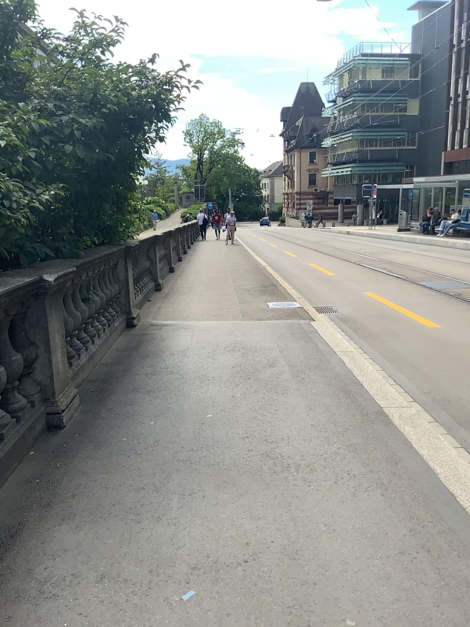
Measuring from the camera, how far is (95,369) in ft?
15.6

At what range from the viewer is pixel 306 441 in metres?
3.38

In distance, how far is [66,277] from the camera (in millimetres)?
3600

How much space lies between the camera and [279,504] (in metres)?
2.65

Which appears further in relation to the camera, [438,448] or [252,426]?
[252,426]

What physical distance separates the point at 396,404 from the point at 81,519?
101 inches

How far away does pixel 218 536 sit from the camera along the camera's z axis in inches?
93.5

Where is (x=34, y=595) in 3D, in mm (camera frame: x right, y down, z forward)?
(-764, 1103, 2000)

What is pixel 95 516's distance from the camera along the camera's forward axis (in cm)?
250

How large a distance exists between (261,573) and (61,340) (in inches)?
84.2

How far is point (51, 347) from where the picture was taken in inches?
135

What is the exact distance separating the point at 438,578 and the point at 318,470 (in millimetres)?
960

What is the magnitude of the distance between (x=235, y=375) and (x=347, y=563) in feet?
8.21

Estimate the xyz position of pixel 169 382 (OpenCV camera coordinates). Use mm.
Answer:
(-551, 639, 4430)

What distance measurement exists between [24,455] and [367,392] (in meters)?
2.65

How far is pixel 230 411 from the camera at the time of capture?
3.83 m

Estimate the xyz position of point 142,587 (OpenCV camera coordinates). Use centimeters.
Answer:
(-36, 109, 203)

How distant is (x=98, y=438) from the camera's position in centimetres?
336

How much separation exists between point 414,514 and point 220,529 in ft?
3.16
